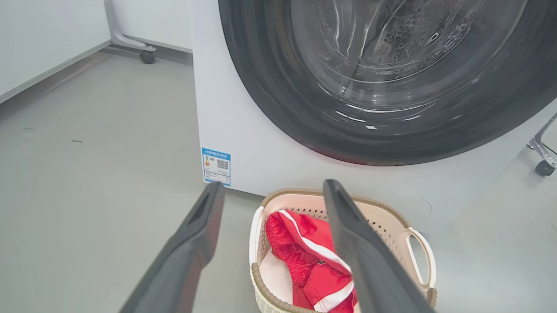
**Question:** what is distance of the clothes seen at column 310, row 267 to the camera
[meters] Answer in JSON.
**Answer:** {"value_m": 0.398}

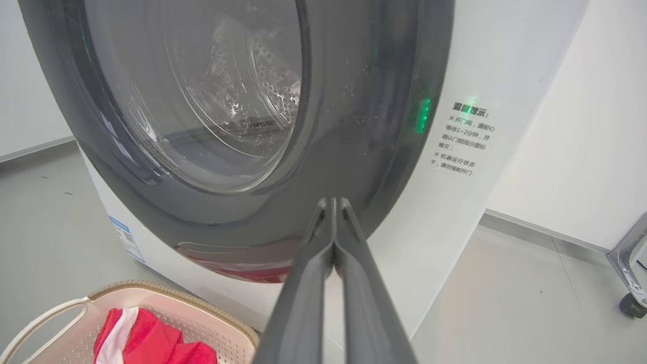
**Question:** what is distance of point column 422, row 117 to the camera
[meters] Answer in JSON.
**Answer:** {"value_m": 0.134}

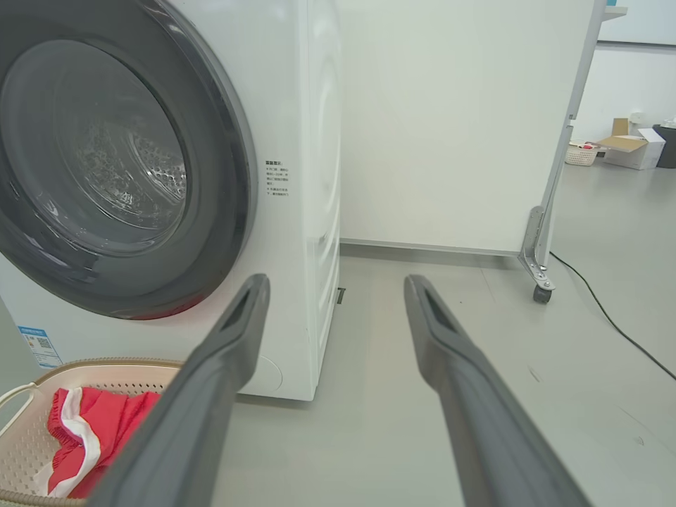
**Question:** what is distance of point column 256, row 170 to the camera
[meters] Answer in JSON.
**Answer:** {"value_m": 0.383}

